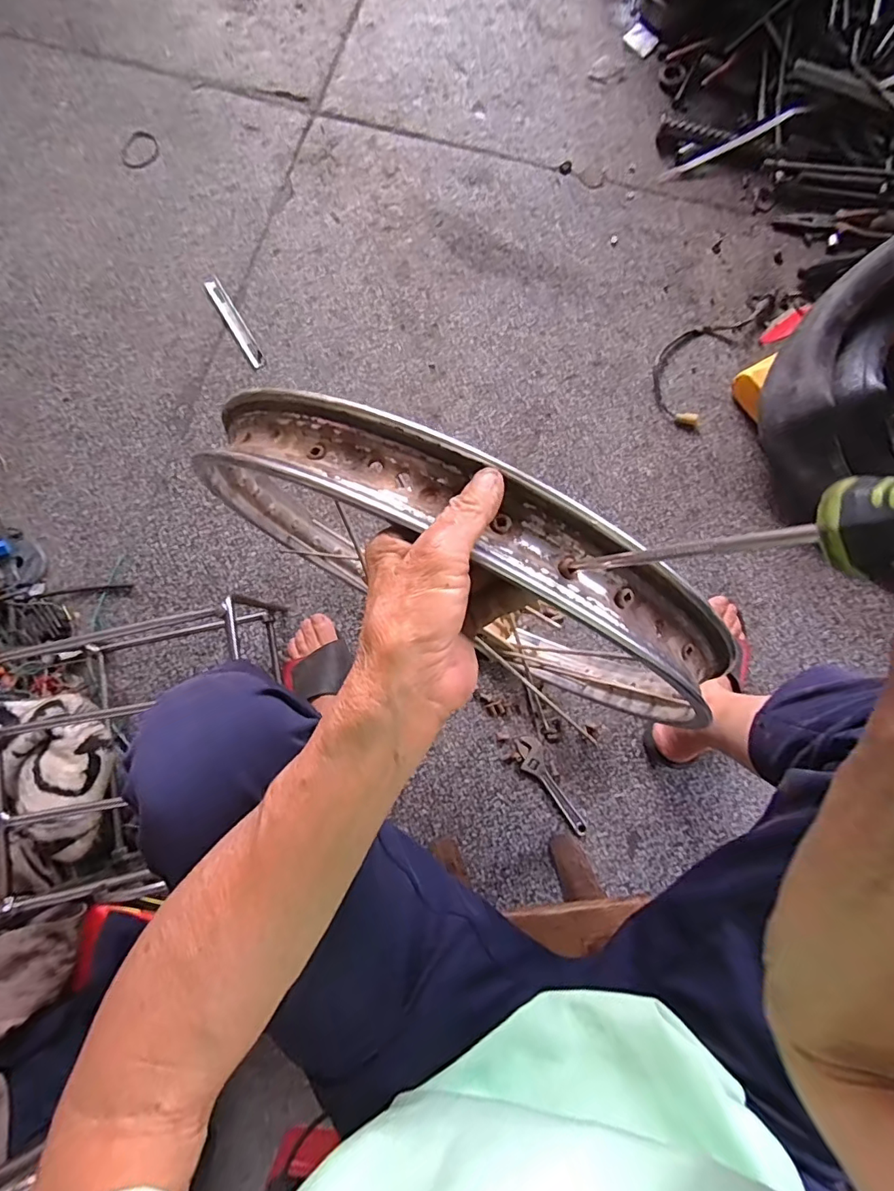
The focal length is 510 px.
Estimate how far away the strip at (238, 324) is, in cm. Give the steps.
Edges: (208, 280), (262, 368)
Actual size parallel to the image plane ≈ 15.6 cm
Size in the image = sqrt((262 - 208)^2 + (368 - 280)^2) = 103 px
Depth = focal length * actual size / size in the image = 510 * 15.6 / 103 = 77.2 cm
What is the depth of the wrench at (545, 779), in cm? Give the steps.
Edges: (524, 736), (579, 836)
Actual size parallel to the image plane ≈ 15.1 cm
Size in the image = sqrt((579 - 524)^2 + (836 - 736)^2) = 114 px
Depth = focal length * actual size / size in the image = 510 * 15.1 / 114 = 67.6 cm
